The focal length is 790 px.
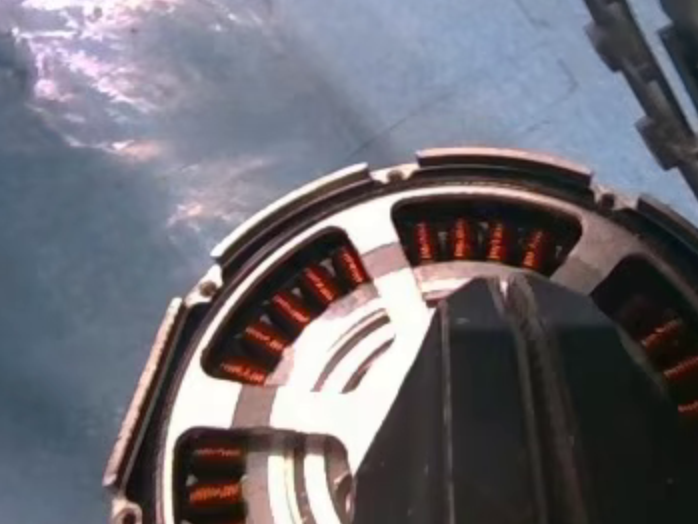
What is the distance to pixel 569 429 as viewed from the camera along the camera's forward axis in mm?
65

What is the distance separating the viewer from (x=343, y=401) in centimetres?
10.5

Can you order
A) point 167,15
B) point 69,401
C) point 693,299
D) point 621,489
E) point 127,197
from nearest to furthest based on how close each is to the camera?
point 621,489
point 693,299
point 69,401
point 127,197
point 167,15

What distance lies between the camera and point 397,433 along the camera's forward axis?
7.1cm

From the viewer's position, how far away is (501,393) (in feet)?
0.225

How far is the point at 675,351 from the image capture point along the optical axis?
9.9 cm

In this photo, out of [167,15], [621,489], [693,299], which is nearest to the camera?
[621,489]

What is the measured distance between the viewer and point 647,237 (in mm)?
105

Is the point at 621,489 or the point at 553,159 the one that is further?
the point at 553,159

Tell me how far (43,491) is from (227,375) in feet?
0.182

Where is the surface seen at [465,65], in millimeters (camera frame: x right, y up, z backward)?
(27, 46, -180)

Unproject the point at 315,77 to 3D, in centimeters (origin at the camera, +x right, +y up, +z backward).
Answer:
(-0.8, 4.3, -18.3)

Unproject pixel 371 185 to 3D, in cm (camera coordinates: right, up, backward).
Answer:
(0.3, 1.1, -11.5)

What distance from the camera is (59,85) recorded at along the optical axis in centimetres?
18.9

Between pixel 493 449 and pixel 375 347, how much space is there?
4.5 cm

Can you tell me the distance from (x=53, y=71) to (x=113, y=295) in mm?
66

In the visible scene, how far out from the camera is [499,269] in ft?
0.367

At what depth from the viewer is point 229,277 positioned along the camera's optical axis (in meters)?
0.112

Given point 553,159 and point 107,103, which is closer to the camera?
point 553,159

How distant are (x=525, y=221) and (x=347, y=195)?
0.026 meters

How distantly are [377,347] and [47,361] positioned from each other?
3.00 inches

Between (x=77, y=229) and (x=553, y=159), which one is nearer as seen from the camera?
(x=553, y=159)

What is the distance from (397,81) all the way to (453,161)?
7.1cm
